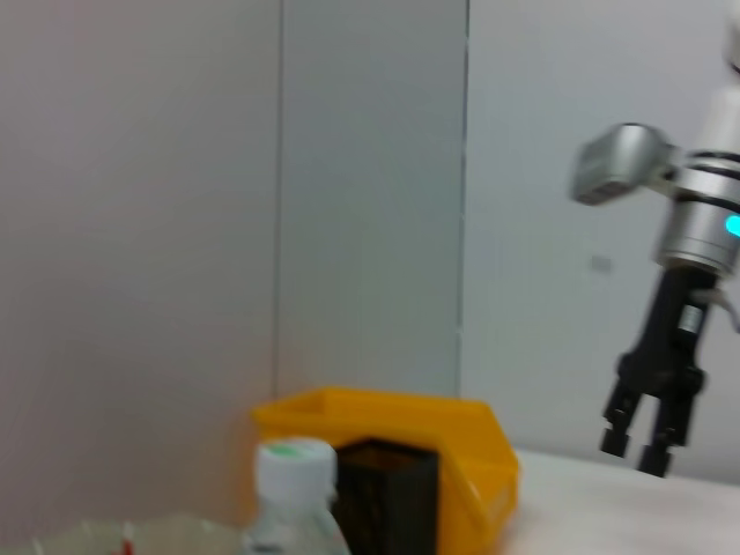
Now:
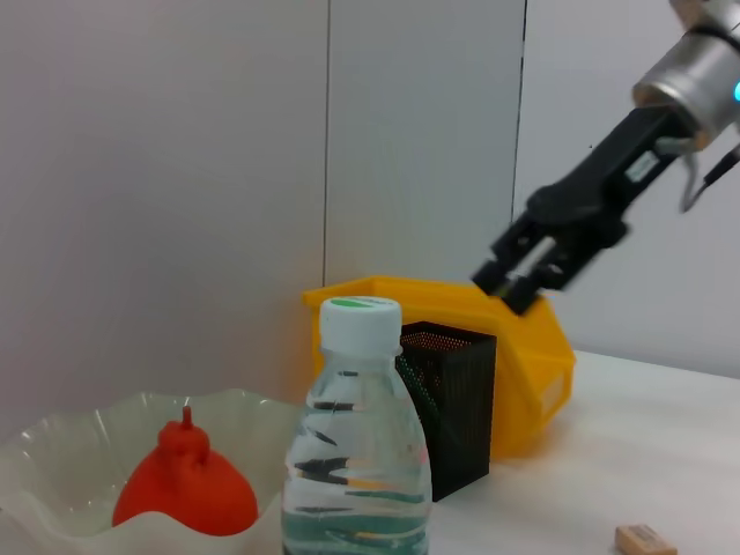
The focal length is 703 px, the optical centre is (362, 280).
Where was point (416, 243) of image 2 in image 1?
[364, 351]
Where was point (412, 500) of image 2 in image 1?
out of view
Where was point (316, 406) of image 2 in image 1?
[253, 548]
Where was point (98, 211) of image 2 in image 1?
[46, 341]
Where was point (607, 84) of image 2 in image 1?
[537, 198]
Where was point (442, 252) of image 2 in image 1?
[390, 359]
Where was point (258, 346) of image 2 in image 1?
[206, 465]
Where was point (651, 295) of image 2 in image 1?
[591, 395]
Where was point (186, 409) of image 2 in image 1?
[127, 544]
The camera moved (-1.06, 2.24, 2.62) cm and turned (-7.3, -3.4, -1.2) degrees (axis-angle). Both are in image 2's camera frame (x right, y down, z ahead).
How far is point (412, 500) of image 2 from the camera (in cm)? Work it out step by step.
Match in image 1: out of view, so can't triangulate
Estimated depth: about 26.7 cm
